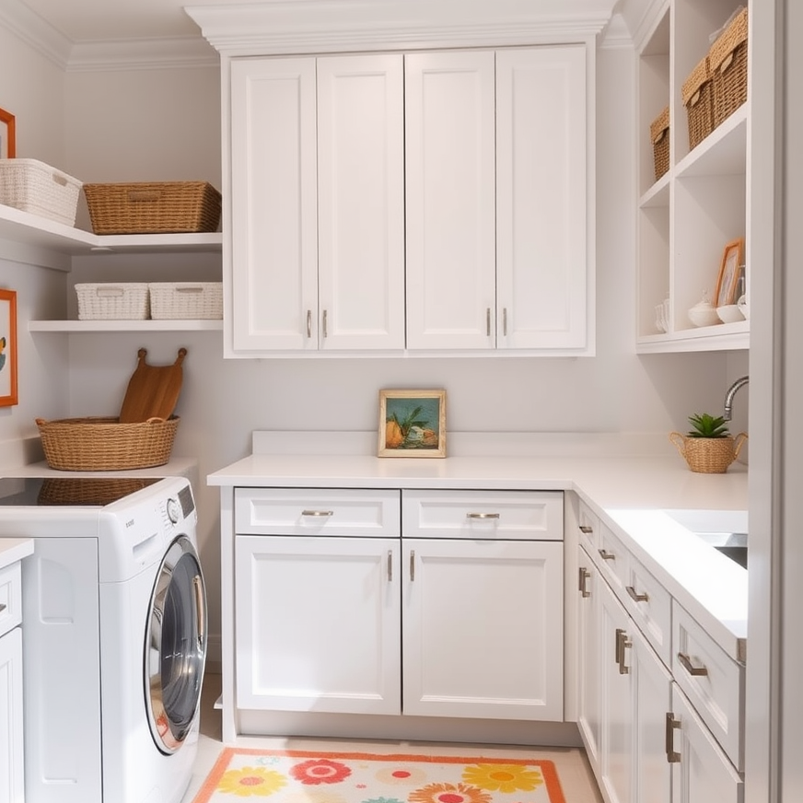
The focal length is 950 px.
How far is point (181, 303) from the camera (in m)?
3.48
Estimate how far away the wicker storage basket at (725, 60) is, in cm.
226.0
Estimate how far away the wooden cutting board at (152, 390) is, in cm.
368.9
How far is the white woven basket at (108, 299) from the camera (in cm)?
349.8
